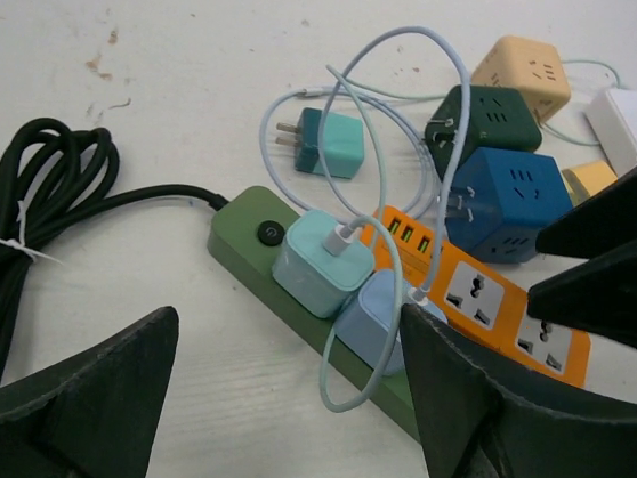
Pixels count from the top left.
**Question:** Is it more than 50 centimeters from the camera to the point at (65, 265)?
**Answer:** no

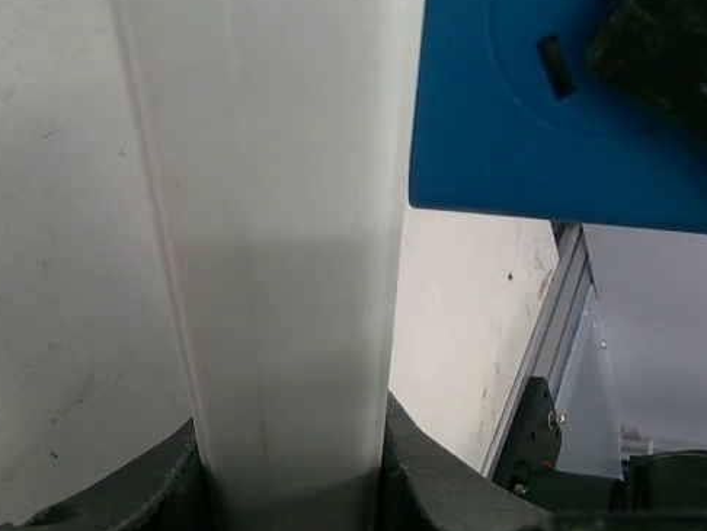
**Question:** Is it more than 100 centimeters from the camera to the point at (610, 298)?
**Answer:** no

